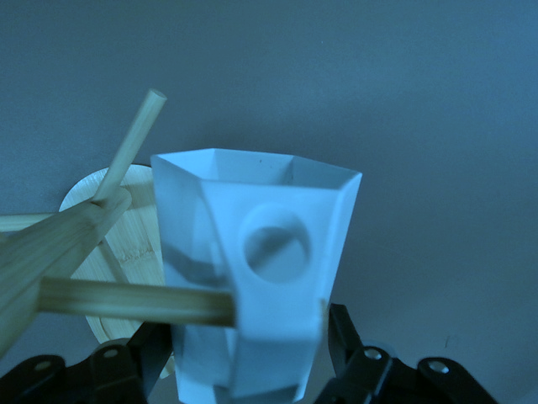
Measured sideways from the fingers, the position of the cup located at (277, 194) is 1.3 cm to the right.
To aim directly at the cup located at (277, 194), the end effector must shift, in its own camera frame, up.
